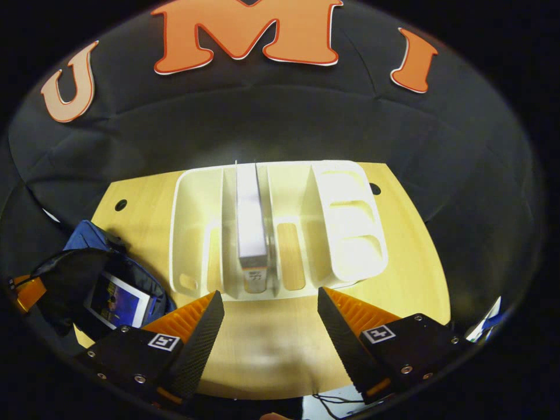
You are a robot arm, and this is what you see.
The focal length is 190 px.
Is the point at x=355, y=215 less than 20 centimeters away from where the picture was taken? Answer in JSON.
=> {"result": false}
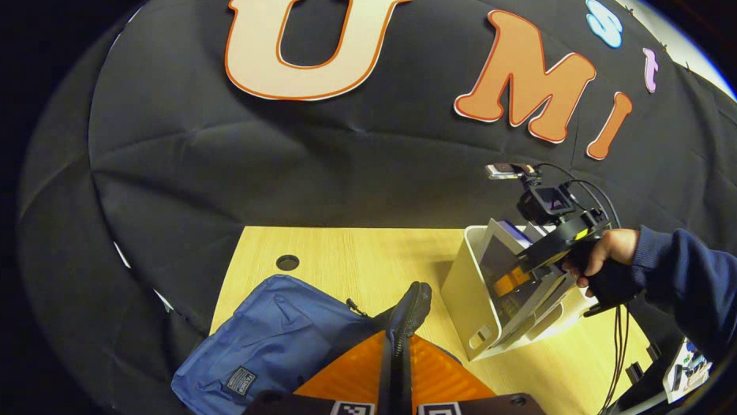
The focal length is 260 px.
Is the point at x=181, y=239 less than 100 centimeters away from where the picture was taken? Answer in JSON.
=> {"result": true}
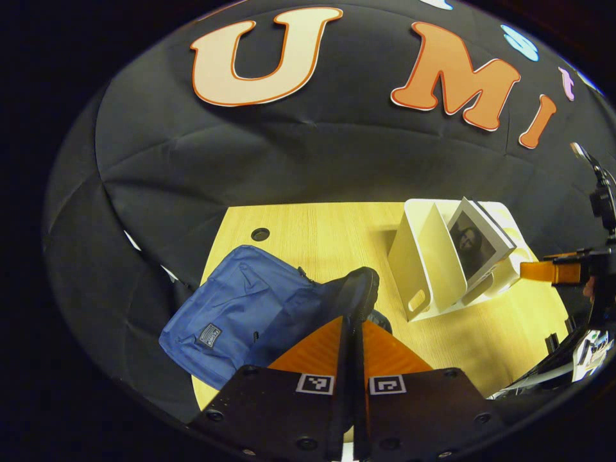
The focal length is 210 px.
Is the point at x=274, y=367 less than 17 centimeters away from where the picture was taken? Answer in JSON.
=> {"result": true}
